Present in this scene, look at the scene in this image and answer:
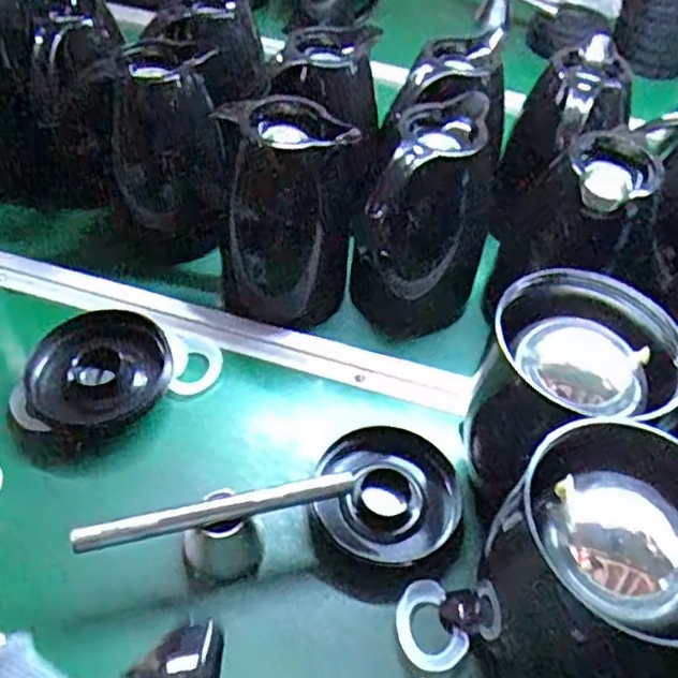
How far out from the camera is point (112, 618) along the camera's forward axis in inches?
19.67

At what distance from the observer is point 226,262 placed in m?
0.713

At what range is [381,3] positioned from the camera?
1173 mm

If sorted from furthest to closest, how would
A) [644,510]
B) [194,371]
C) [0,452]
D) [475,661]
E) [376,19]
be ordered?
[376,19] > [194,371] > [0,452] > [475,661] > [644,510]

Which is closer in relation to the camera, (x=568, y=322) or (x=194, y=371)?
(x=568, y=322)

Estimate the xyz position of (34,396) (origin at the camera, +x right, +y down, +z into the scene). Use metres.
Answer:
(-0.261, 0.049, 0.601)

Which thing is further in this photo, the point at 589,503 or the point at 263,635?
the point at 263,635

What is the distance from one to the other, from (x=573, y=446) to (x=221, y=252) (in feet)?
1.316

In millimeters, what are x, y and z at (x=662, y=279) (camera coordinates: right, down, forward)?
(291, -54, 629)

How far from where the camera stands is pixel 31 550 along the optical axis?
0.488 metres

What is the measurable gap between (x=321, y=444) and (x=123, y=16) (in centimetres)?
77.0

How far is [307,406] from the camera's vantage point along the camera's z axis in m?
0.642

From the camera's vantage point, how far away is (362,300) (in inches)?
27.65

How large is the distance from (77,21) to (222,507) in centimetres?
51.5

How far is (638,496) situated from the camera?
16.22 inches

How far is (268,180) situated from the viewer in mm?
630

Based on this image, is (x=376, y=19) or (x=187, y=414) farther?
(x=376, y=19)

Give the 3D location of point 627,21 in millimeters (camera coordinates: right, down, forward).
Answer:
(447, -492, 1085)

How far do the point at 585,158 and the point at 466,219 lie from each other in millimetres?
117

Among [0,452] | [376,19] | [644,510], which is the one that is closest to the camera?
[644,510]

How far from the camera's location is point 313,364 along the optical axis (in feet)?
2.211

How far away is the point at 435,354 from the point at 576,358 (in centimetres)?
26.5

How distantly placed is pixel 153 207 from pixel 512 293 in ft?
1.475
